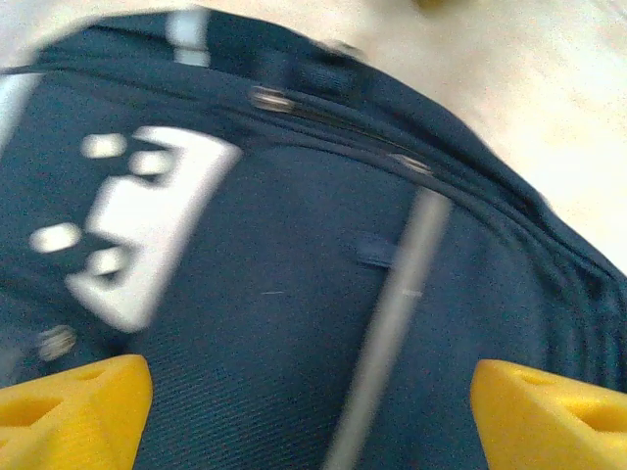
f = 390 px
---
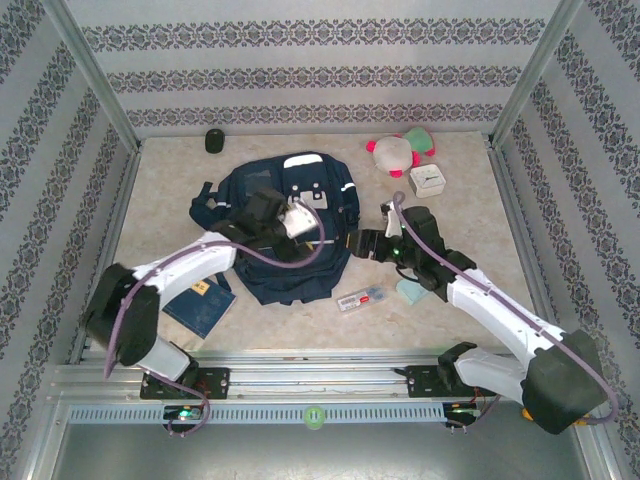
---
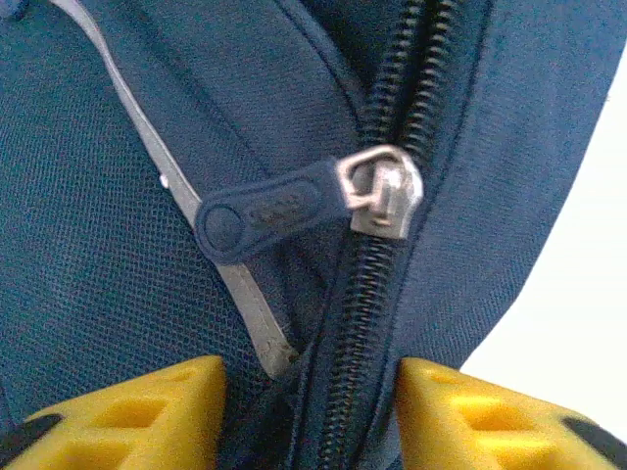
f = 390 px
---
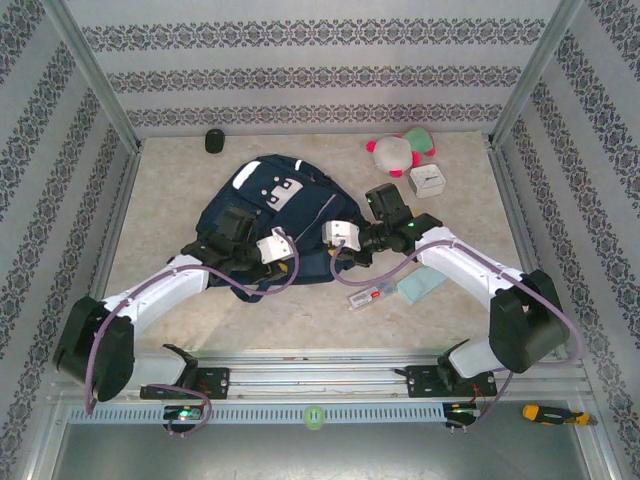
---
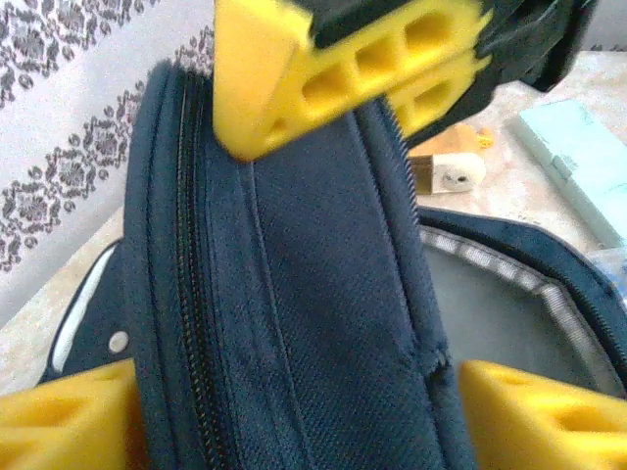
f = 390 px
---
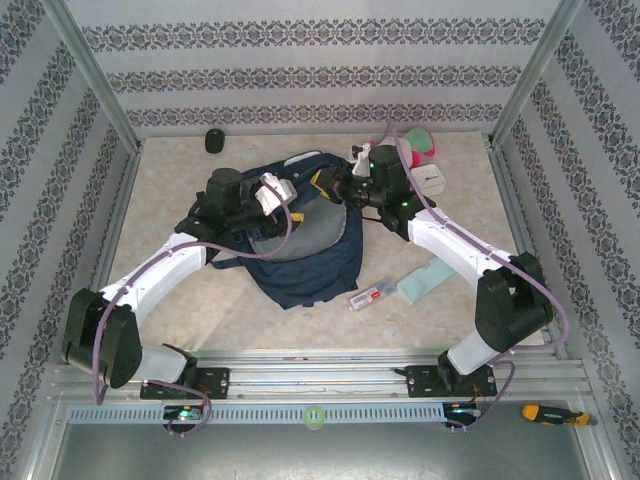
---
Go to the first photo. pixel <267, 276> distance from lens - 178 mm
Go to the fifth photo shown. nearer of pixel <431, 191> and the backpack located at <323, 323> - the backpack located at <323, 323>
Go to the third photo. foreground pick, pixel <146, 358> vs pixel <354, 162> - pixel <354, 162>
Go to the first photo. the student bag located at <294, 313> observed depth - 170 mm
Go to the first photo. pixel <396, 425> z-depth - 143 mm
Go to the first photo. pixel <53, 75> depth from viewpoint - 248 mm
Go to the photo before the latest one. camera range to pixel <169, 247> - 81 mm
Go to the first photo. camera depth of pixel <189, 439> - 168 mm
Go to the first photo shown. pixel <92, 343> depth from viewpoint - 202 mm
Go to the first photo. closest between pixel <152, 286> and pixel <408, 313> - pixel <408, 313>
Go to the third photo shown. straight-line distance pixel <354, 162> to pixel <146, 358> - 83 mm
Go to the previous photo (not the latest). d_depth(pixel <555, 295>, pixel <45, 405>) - 102 mm
